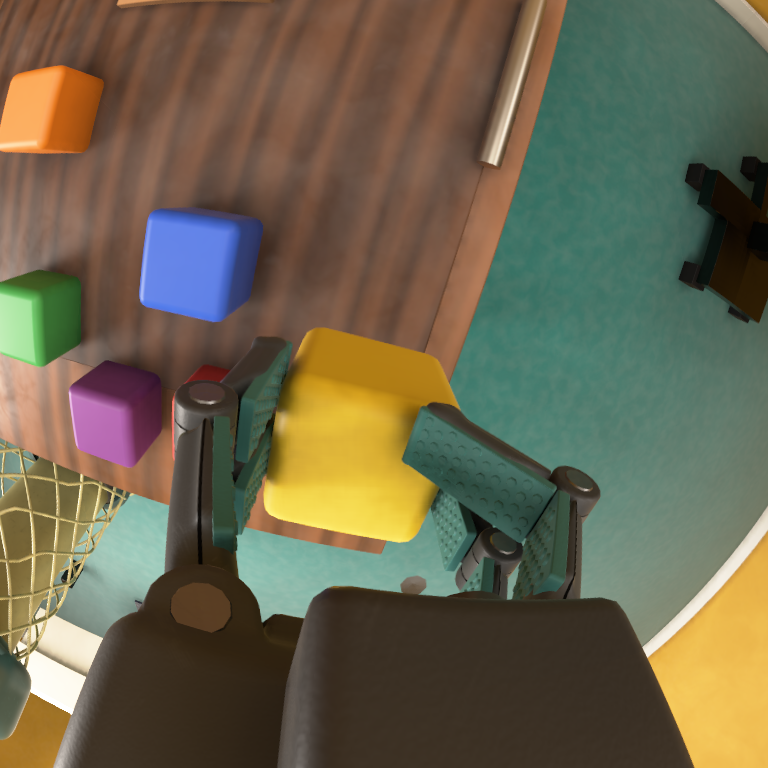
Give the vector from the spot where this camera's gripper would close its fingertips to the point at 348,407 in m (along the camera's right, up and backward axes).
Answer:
(-0.005, 0.014, 0.012)

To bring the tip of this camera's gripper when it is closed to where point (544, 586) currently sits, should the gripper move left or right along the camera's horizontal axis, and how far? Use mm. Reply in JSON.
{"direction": "right", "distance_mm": 38}

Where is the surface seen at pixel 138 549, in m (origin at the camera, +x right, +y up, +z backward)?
(-1.113, -0.750, -1.428)

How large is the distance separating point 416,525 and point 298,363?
0.076 metres

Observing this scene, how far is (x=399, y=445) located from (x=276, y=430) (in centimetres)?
4.2

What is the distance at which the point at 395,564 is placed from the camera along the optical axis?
146.2cm

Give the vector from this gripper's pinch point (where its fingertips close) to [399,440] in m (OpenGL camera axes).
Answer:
(0.012, 0.003, 0.007)

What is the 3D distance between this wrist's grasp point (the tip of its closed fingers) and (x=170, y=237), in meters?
0.174

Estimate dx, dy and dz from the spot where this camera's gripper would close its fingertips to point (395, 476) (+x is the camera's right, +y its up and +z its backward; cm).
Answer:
(1.1, -1.1, 0.0)

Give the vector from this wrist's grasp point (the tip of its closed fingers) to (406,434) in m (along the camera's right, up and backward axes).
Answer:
(0.014, 0.005, 0.008)

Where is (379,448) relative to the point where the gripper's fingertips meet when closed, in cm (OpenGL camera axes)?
(0.5, 0.0, 0.6)

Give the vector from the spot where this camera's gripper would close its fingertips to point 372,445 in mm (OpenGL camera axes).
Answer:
(3, 1, 6)

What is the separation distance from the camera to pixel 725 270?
2.837 feet

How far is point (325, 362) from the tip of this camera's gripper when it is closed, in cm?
3.2

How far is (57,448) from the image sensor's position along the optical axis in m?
0.333

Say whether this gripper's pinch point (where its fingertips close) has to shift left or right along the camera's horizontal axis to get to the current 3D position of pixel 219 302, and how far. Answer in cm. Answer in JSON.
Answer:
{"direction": "left", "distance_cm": 9.2}

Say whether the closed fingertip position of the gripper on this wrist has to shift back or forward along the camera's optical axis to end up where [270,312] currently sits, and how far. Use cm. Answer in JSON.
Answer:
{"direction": "forward", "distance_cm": 14.4}

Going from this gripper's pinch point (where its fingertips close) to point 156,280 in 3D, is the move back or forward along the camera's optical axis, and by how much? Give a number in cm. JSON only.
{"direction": "forward", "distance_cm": 7.4}

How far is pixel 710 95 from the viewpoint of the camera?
72.8 cm

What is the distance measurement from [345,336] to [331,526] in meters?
0.079
